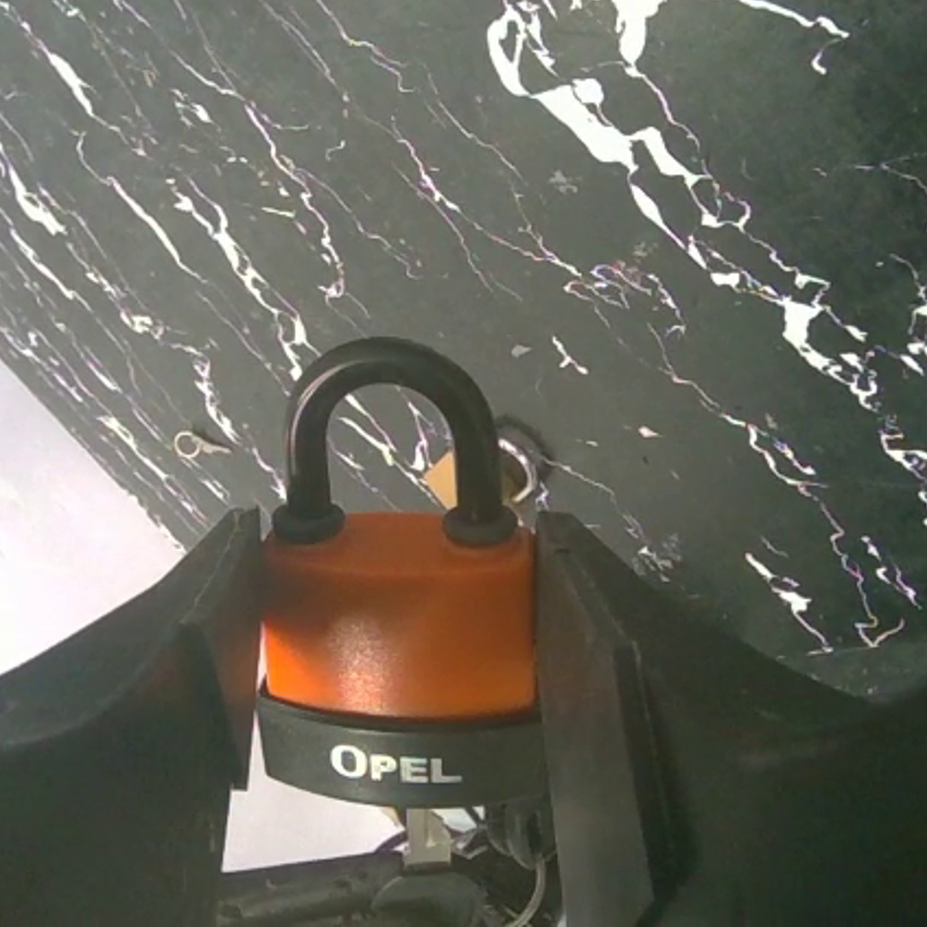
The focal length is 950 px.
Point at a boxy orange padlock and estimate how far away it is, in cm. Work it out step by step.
Position in the image: (396, 698)
Opposite edges: (400, 339), (400, 805)
Size in pixels = 805 - 339 = 466 px
Physical size ~ 7.2 cm
Distance from the camera = focal length * physical size / size in pixels = 950 * 7.2 / 466 = 14.7 cm
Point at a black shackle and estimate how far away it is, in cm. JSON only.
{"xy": [377, 359], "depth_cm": 14.3}
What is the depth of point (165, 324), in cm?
48.6
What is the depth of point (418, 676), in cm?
14.1
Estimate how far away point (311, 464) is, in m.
0.148
